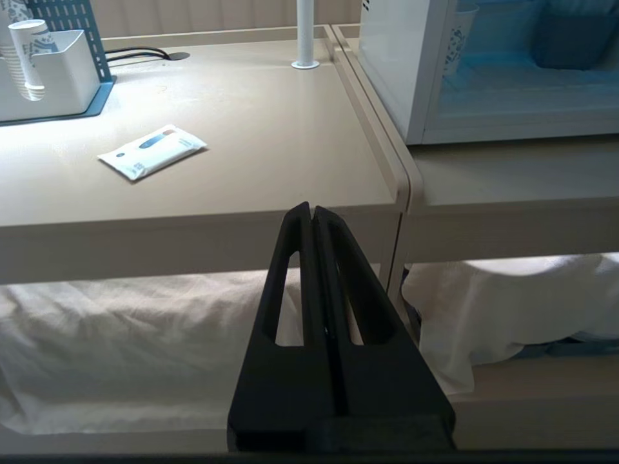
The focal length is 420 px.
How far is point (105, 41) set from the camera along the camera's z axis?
3.157 feet

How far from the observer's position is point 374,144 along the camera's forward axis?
574 mm

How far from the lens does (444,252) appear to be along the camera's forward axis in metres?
0.556

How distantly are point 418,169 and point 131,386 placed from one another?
0.687 metres

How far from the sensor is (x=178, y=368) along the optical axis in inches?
31.48

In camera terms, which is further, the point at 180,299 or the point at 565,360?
the point at 565,360

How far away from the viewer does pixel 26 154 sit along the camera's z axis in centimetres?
58.8

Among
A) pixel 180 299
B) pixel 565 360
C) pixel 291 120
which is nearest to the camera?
pixel 291 120

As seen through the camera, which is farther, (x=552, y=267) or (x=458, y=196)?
(x=552, y=267)

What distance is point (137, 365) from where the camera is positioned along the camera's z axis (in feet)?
2.605

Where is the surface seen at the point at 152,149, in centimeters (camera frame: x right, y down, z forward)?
(-22.5, -11.7, 58.2)

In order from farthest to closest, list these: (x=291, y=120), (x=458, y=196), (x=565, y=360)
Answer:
(x=565, y=360), (x=291, y=120), (x=458, y=196)

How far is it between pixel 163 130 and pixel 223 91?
184 millimetres

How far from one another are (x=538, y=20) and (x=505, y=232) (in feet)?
1.221

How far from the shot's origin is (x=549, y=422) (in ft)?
3.042

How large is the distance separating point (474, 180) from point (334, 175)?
171 millimetres

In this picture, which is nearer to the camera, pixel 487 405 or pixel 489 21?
pixel 489 21

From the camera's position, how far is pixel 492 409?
0.872 m

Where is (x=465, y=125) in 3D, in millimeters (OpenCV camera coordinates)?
(201, -138, 564)

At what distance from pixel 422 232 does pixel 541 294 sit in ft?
1.330

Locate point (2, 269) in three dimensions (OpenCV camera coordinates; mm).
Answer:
(-387, 47, 496)

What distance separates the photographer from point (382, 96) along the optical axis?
672 millimetres

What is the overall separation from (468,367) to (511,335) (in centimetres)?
10.4
